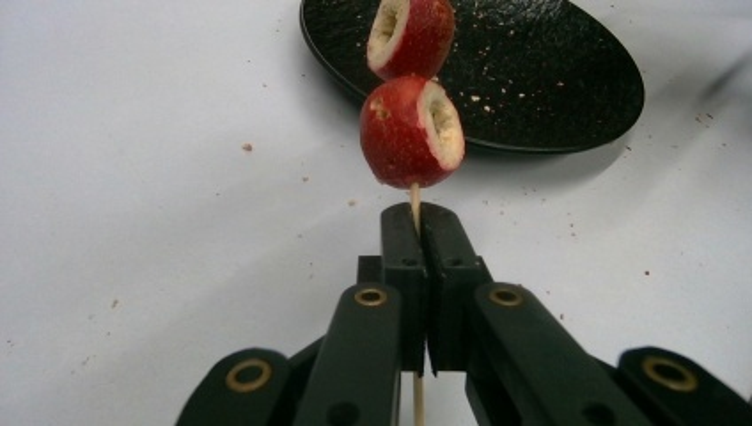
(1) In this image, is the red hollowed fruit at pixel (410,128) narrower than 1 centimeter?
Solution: No
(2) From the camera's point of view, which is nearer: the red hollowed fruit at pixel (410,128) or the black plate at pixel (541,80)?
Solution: The red hollowed fruit, I think.
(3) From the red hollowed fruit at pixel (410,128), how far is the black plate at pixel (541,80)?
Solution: It comes to 191 millimeters.
